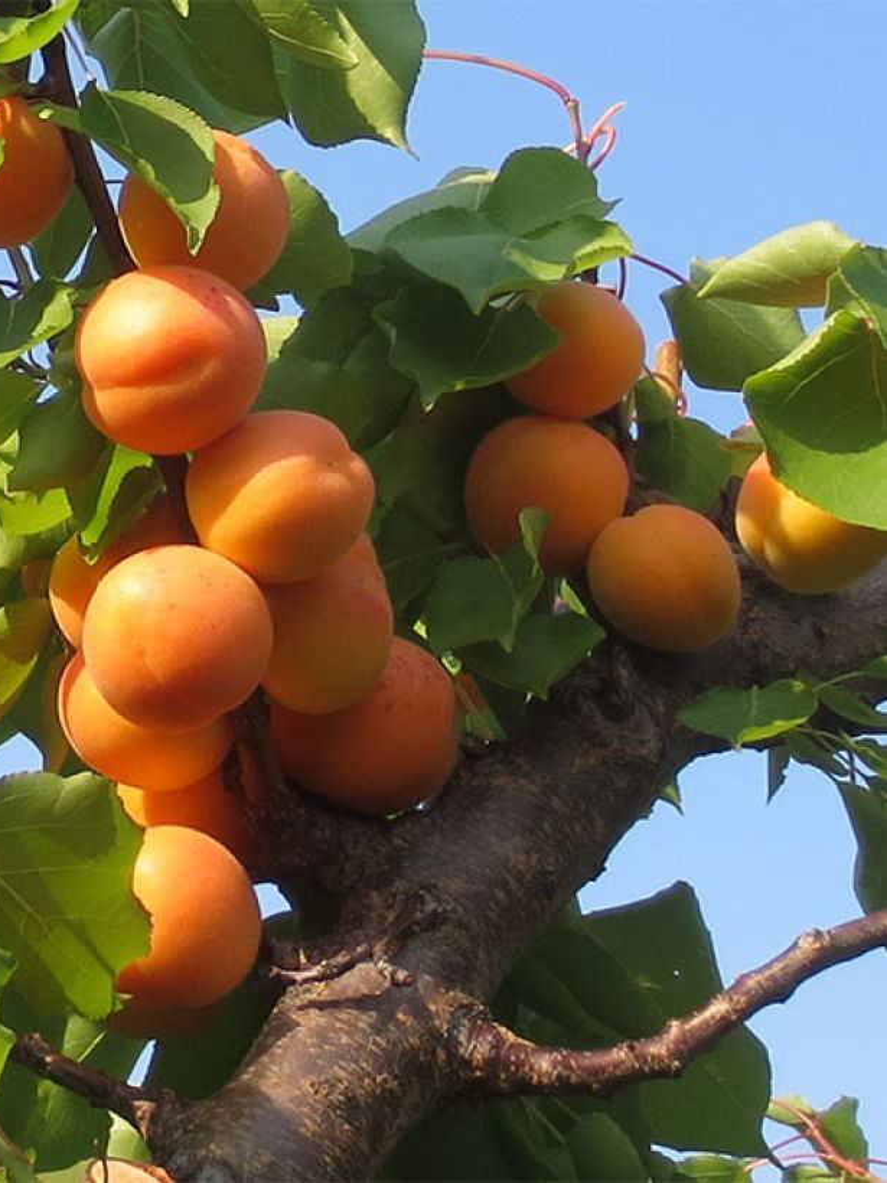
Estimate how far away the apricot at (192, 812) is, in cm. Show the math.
Edges: (127, 813), (243, 814)
Actual size ≈ 3.0 cm
Size in pixels = sqrt((243 - 127)^2 + (814 - 813)^2) = 116 px
Focal length ≈ 3740 px
Depth = focal length * actual size / size in pixels = 3740 * 3.0 / 116 = 96.7 cm
